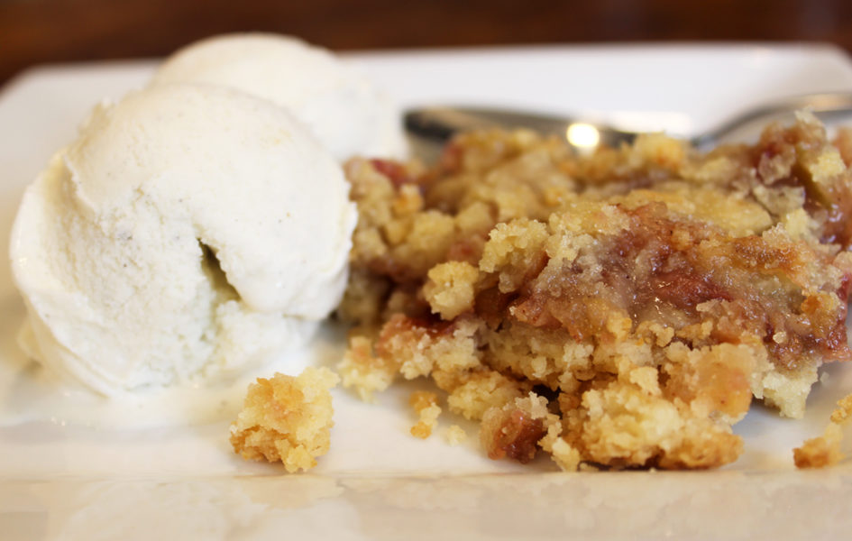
What distance is the scoop of vanilla ice cream at 180,238 from the camera at? Answer in inches. Format: JSON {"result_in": 6.2}
The surface at 283,206 is less than 10 inches from camera, true? Format: JSON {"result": true}
How much depth separates the surface at 703,453 from the surface at 187,112? Answer in inches. Format: JSON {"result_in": 1.0}
What's the camera depth reading for the crumbly pastry chunk at 287,419? Answer in inches. Format: JSON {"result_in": 5.8}
Is the surface at 824,270 less than 10 inches out from the lens? Format: JSON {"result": true}
